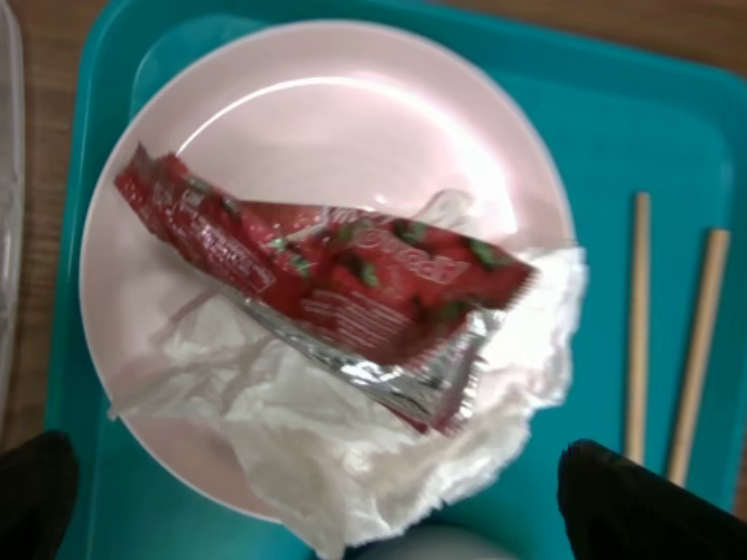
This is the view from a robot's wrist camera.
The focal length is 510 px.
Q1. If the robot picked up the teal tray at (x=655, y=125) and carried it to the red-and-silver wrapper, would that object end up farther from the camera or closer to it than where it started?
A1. closer

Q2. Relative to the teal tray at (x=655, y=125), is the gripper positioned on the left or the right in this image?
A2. left

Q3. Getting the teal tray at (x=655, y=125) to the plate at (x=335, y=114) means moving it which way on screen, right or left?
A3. left

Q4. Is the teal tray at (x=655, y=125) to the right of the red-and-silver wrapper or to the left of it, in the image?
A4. right

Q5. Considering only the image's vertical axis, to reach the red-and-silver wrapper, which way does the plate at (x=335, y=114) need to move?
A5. down

